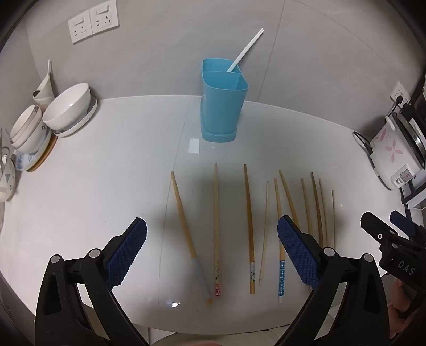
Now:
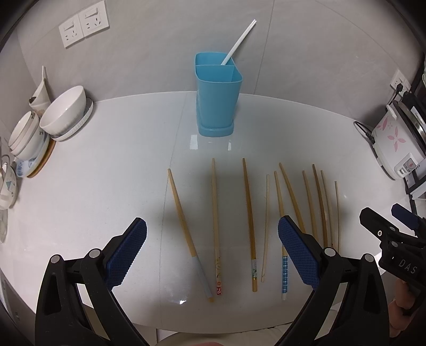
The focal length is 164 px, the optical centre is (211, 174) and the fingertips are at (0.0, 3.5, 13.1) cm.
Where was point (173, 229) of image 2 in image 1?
[174, 231]
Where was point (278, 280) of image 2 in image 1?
[275, 284]
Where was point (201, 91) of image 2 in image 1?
[207, 97]
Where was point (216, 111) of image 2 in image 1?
[220, 118]
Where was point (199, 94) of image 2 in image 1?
[205, 99]
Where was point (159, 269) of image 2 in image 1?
[159, 270]
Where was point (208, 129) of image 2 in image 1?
[212, 134]
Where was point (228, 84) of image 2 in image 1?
[234, 91]
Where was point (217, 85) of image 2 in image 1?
[223, 92]
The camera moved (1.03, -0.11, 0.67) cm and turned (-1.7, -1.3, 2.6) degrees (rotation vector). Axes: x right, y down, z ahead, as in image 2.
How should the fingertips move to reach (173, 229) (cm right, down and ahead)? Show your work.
In image 1: (174, 231)
Lens distortion: small
Without the rotation = (174, 231) rotated by (1.7, 1.3, -2.6) degrees = (181, 227)
Disparity in x = 181 - 173 = 8 px, too small to triangulate
Depth ≈ 24.5 cm
Right of the camera ≈ -5.9 cm
Down from the camera ≈ 8.6 cm
From the fingertips = (right, down, depth) - fingertips = (-5.9, 8.6, 24.5) - (0.0, 3.5, 13.1) = (-5.9, 5.1, 11.4) cm
Between the fingers? no
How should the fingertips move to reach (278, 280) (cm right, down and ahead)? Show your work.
In image 1: (275, 284)
Lens distortion: too large to triangulate
Depth ≈ 20.5 cm
Right of the camera ≈ 10.8 cm
Down from the camera ≈ 16.9 cm
From the fingertips = (right, down, depth) - fingertips = (10.8, 16.9, 20.5) - (0.0, 3.5, 13.1) = (10.8, 13.4, 7.4) cm
Between the fingers? no
